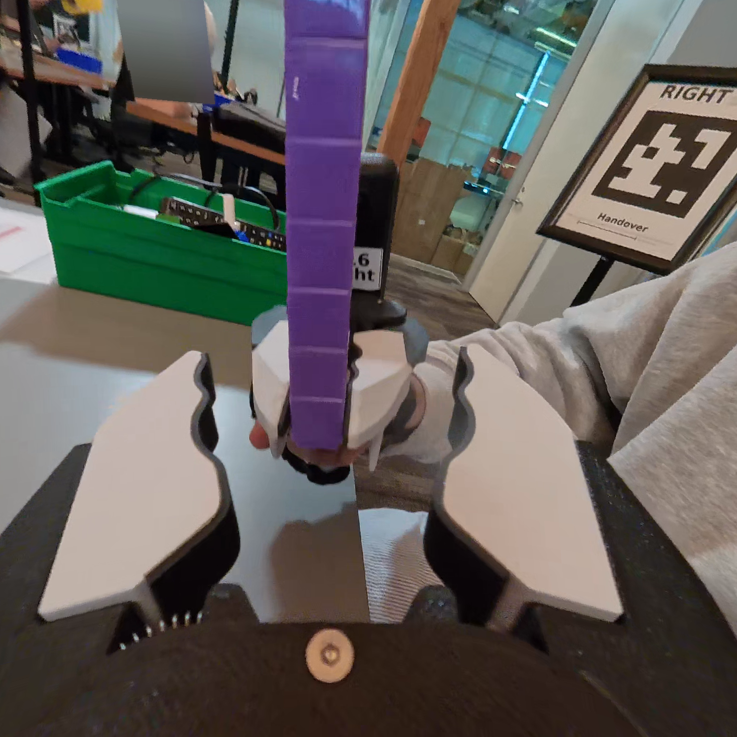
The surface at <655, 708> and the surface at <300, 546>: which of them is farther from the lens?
surface at <300, 546>
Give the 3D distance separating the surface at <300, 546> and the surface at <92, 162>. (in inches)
173.6
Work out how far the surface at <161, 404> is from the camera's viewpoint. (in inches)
3.7
